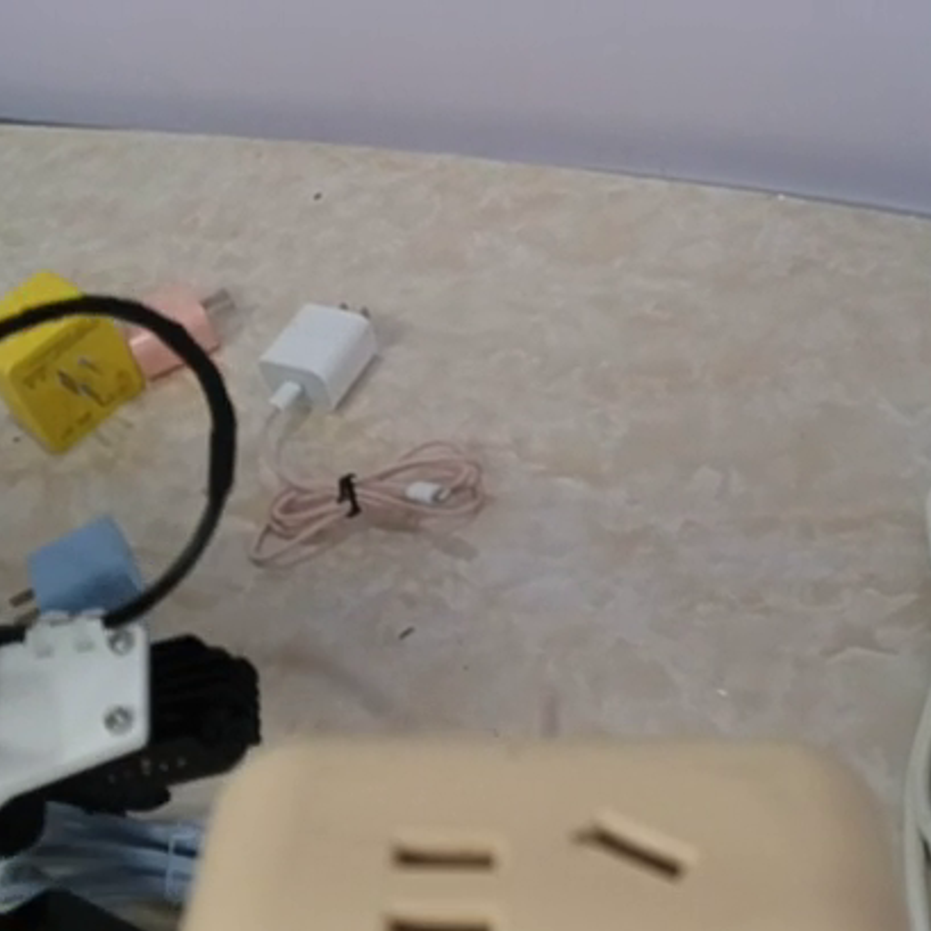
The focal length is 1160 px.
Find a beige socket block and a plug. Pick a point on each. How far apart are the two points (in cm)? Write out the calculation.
Beige socket block: pixel (424, 916), depth ≈ 8.0 cm
Plug: pixel (317, 358), depth ≈ 53.3 cm
Difference in the image plane ≈ 14.4 cm
Depth difference = 53.3 − 8.0 = 45.3 cm
Distance = √(difference in the image plane² + depth difference²) = √(14.4² + 45.3²) = 47.5 cm
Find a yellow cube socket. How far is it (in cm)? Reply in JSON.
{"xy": [60, 374], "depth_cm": 54.0}
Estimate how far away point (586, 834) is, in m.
0.087
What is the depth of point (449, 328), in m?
0.570
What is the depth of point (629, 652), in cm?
43.8
